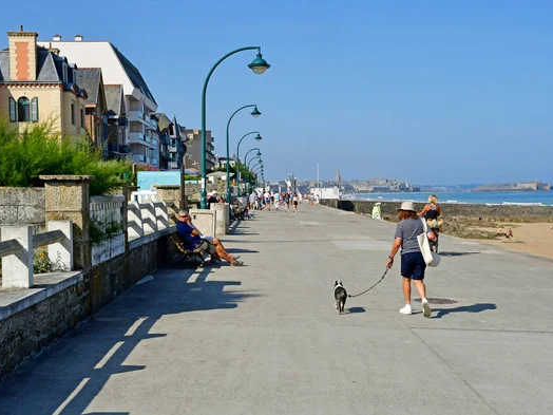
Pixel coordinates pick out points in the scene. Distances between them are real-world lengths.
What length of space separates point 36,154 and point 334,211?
1844 inches

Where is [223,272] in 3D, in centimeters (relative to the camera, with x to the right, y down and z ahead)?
(-102, 125, 1344)

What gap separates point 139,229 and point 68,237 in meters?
4.43

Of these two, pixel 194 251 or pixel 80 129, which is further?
pixel 80 129

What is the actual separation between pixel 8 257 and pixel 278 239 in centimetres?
1662

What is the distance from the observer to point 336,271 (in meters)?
14.1

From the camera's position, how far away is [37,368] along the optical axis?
621 cm

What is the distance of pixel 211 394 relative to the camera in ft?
18.2

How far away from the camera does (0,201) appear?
825 cm

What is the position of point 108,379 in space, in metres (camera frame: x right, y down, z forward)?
(-1.41, 1.44, 5.88)

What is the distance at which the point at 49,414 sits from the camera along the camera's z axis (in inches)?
197

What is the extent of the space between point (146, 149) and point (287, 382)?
75.4m

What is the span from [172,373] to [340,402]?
5.15ft

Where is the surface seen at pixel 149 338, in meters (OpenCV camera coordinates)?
(-1.36, 1.40, 7.50)

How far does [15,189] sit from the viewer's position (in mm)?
8193

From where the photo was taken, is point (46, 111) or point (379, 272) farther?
point (46, 111)

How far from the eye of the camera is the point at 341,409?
526cm

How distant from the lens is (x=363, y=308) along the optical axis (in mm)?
9742

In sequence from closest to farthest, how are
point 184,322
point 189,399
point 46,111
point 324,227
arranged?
point 189,399
point 184,322
point 324,227
point 46,111

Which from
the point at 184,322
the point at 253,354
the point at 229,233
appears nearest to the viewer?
the point at 253,354

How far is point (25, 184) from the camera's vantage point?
8856mm

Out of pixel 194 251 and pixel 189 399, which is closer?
pixel 189 399

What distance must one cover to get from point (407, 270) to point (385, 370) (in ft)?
9.62
